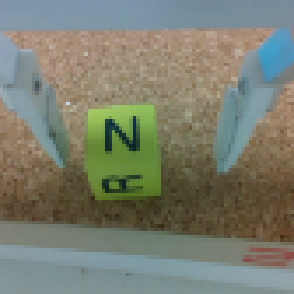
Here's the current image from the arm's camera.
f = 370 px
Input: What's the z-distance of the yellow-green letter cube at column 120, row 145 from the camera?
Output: approx. 0.173 m
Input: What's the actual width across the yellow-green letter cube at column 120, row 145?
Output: approx. 0.034 m
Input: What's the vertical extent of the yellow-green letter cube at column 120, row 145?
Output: approx. 0.037 m
